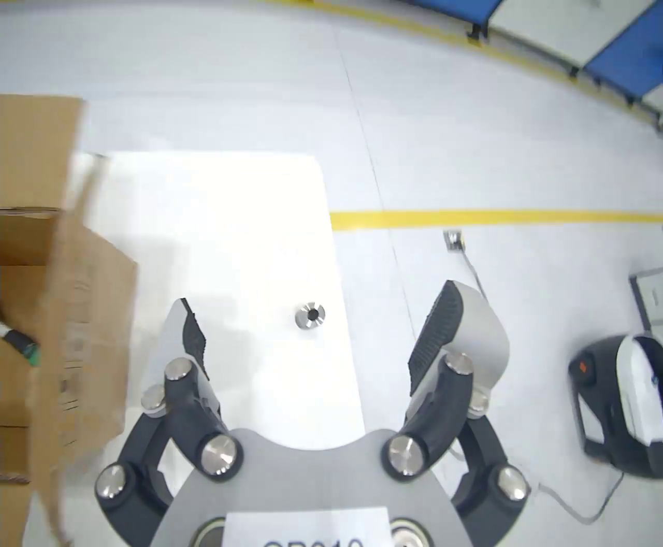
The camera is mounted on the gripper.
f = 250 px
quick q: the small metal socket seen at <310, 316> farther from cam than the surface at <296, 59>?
Nope
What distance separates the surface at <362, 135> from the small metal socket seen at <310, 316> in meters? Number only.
1.28
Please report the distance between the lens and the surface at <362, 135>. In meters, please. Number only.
1.33
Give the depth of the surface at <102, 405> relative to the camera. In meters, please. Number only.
0.27
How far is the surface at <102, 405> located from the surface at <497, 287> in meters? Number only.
1.51
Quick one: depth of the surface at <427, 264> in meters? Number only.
1.20
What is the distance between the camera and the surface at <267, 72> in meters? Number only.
1.30
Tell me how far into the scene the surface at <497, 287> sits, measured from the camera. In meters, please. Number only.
1.27
